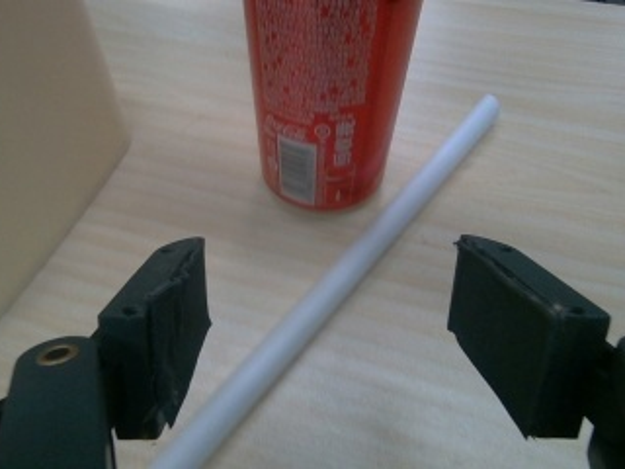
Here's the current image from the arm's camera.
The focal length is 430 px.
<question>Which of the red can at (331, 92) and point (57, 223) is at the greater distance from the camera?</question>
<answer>point (57, 223)</answer>
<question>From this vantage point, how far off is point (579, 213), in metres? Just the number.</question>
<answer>0.192</answer>
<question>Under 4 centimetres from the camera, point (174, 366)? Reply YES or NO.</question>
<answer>NO</answer>
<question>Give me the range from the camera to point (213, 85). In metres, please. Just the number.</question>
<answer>0.239</answer>
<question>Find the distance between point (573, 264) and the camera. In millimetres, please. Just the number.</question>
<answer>178</answer>
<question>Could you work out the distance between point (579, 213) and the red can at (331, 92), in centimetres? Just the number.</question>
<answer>13.1</answer>
